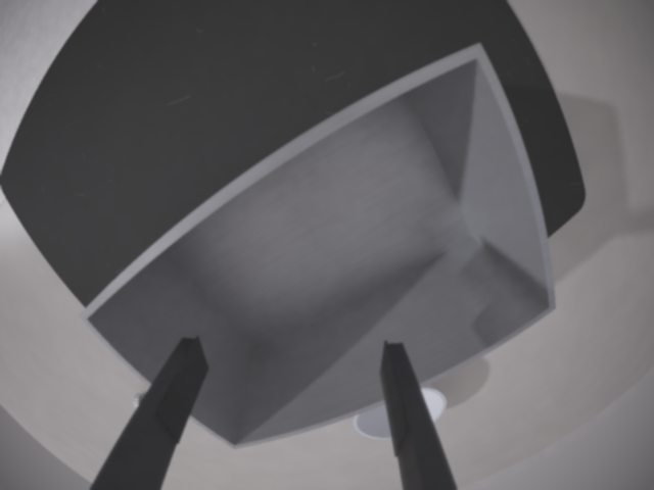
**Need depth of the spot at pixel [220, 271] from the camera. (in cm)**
18.0 cm

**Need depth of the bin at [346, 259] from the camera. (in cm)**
17.9 cm

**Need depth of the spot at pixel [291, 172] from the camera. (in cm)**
15.7 cm

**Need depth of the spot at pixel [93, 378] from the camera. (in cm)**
24.0 cm

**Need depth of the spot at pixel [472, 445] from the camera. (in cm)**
30.8 cm

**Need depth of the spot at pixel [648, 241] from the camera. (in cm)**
19.0 cm

